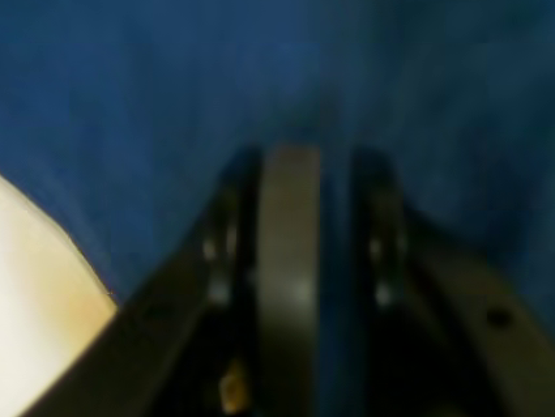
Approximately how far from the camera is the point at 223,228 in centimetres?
10.1

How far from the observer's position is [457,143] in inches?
5.77

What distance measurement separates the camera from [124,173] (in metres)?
0.18

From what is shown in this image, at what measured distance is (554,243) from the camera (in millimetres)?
139

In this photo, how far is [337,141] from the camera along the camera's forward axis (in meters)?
0.16

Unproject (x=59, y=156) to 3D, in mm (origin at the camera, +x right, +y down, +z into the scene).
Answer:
(-55, -13, 188)

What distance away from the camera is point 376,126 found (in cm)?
15.4

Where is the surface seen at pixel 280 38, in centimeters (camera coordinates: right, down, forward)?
(0.1, -3.7, 16.1)

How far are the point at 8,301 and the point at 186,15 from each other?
0.306ft

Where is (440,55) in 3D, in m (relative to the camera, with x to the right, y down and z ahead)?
(0.034, -0.031, 0.148)

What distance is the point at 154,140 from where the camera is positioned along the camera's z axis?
17.6cm

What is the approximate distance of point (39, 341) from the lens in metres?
0.20

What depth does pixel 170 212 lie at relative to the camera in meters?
0.18
